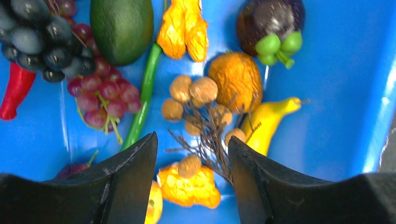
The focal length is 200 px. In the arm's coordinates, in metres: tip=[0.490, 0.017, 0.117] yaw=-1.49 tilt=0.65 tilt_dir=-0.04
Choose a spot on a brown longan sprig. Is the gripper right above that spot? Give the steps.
Brown longan sprig: at (205, 116)
Spot straight below the gripper: (187, 119)
Offset right in the image: about 0.019 m
Offset up in the image: about 0.001 m
Image right, in the arm's axes = (cos(yaw), sin(yaw)) = (cos(-1.49), sin(-1.49)) = (0.081, -0.997)
Image up, in the arm's axes = (-sin(yaw), cos(yaw)) = (0.997, 0.081)
Move = offset right * image right + offset up * image up = 0.019 * (0.081, -0.997) + 0.001 * (0.997, 0.081) = (0.003, -0.019) m
New position = tip + move = (0.490, 0.017) + (0.003, -0.019) = (0.493, -0.002) m
Length of the move = sqrt(0.003^2 + (-0.019)^2) = 0.019 m
Lined up (within 0.02 m)? 0.019 < 0.02, so yes
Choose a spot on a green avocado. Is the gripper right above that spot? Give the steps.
Green avocado: at (121, 28)
Spot straight below the gripper: (187, 119)
Offset right in the image: about -0.054 m
Offset up in the image: about 0.084 m
Image right, in the arm's axes = (cos(yaw), sin(yaw)) = (cos(-1.49), sin(-1.49)) = (0.081, -0.997)
Image up, in the arm's axes = (-sin(yaw), cos(yaw)) = (0.997, 0.081)
Move = offset right * image right + offset up * image up = -0.054 * (0.081, -0.997) + 0.084 * (0.997, 0.081) = (0.079, 0.061) m
New position = tip + move = (0.490, 0.017) + (0.079, 0.061) = (0.569, 0.078) m
Length of the move = sqrt(0.079^2 + 0.061^2) = 0.100 m
Lined up (within 0.02 m)? 0.100 >= 0.02, so no
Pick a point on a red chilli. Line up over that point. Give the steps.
Red chilli: at (16, 91)
Spot straight below the gripper: (187, 119)
Offset right in the image: about -0.139 m
Offset up in the image: about 0.033 m
Image right, in the arm's axes = (cos(yaw), sin(yaw)) = (cos(-1.49), sin(-1.49)) = (0.081, -0.997)
Image up, in the arm's axes = (-sin(yaw), cos(yaw)) = (0.997, 0.081)
Move = offset right * image right + offset up * image up = -0.139 * (0.081, -0.997) + 0.033 * (0.997, 0.081) = (0.022, 0.141) m
New position = tip + move = (0.490, 0.017) + (0.022, 0.141) = (0.512, 0.158) m
Length of the move = sqrt(0.022^2 + 0.141^2) = 0.143 m
Lined up already (within 0.02 m)? 0.143 >= 0.02, so no
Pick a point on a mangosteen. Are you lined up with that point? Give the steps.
Mangosteen: at (268, 23)
Spot straight below the gripper: (187, 119)
Offset right in the image: about 0.068 m
Offset up in the image: about 0.088 m
Image right, in the arm's axes = (cos(yaw), sin(yaw)) = (cos(-1.49), sin(-1.49)) = (0.081, -0.997)
Image up, in the arm's axes = (-sin(yaw), cos(yaw)) = (0.997, 0.081)
Move = offset right * image right + offset up * image up = 0.068 * (0.081, -0.997) + 0.088 * (0.997, 0.081) = (0.093, -0.061) m
New position = tip + move = (0.490, 0.017) + (0.093, -0.061) = (0.583, -0.044) m
Length of the move = sqrt(0.093^2 + (-0.061)^2) = 0.111 m
Lined up (within 0.02 m)? 0.111 >= 0.02, so no
